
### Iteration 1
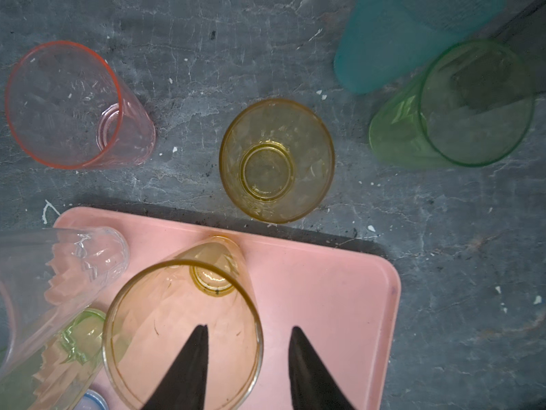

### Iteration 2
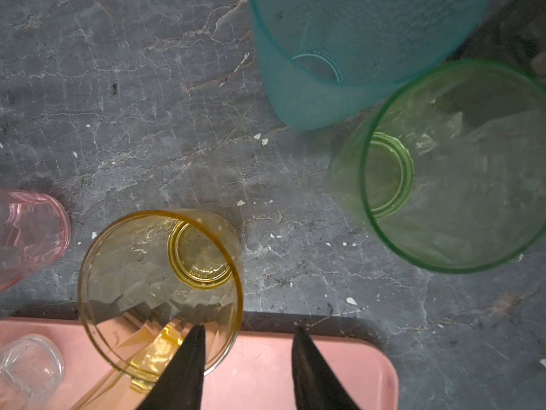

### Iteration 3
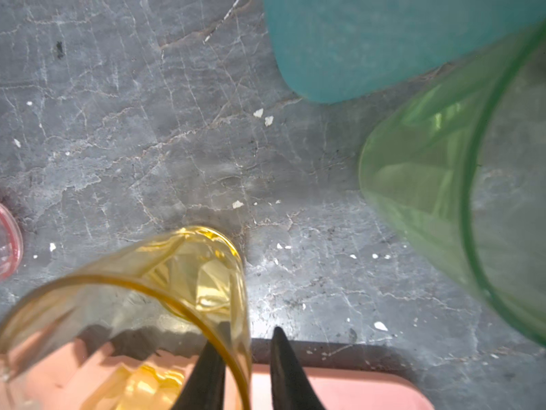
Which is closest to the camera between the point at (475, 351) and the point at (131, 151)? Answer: the point at (131, 151)
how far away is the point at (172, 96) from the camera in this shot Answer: 135 millimeters
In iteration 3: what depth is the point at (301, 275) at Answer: 156 millimeters
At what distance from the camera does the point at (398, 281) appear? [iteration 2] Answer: 205 millimeters
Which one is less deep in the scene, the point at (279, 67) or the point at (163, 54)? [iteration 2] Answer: the point at (279, 67)
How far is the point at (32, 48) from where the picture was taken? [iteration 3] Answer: 127 millimeters
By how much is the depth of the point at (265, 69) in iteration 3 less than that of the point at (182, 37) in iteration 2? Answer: 47 millimeters
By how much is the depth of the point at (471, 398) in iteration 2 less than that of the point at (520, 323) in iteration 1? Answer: 82 millimeters
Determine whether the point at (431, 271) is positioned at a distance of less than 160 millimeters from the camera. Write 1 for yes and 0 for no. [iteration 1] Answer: 0
